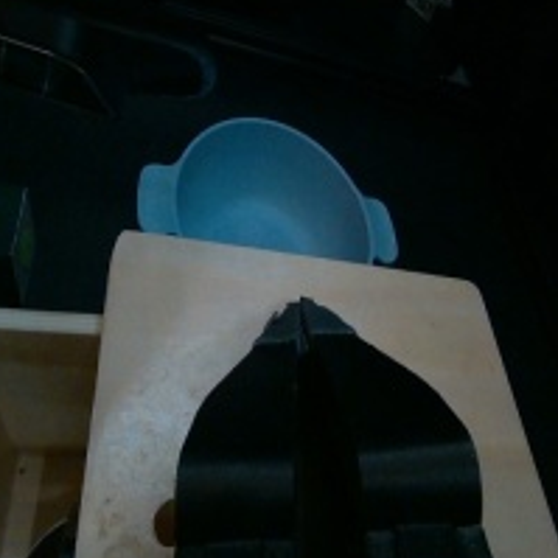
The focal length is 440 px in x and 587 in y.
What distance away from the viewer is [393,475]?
0.236ft

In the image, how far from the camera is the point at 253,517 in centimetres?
7.1

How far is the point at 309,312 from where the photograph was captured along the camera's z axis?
0.424ft

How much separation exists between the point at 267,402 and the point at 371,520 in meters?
0.026

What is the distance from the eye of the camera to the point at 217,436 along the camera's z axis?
79 millimetres

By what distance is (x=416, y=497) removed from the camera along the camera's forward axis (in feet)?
0.234

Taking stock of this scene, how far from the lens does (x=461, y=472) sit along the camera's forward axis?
7.2 cm

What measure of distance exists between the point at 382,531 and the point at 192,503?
0.031 m

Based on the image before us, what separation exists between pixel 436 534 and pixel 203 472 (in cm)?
3.9

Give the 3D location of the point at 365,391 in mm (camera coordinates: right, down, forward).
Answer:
(18, 17, 91)

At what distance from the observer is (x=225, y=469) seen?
72 millimetres

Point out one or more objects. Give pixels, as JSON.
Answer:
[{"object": "blue-grey bowl", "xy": [256, 197]}, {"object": "pale wooden box", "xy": [447, 335]}]

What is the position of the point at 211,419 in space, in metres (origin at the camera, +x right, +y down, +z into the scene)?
(-0.013, 0.020, 0.082)

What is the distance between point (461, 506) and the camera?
0.235 ft

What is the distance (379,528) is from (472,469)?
17mm
